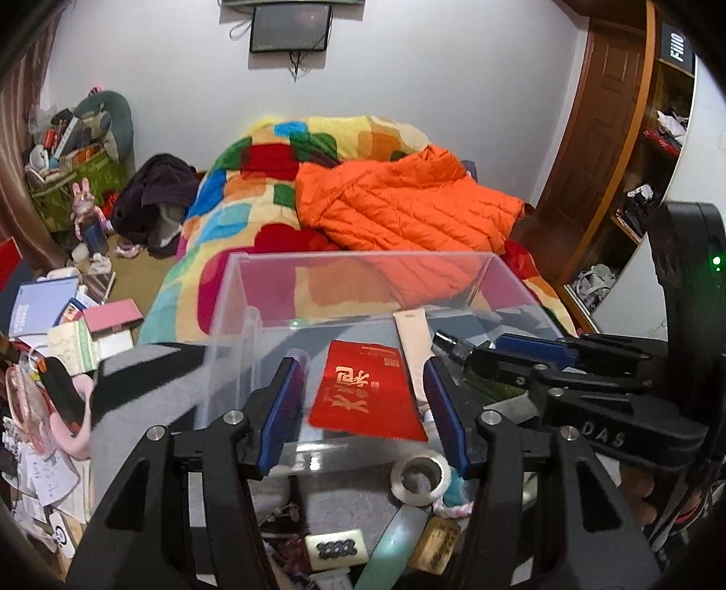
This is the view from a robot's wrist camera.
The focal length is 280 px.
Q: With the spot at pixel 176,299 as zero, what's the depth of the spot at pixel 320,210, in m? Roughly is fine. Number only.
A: 0.16
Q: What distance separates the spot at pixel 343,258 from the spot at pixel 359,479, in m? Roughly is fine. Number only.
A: 0.17
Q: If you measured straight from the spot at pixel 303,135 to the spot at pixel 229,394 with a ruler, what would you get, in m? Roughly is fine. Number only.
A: 0.75
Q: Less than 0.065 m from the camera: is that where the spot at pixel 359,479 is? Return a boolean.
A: false
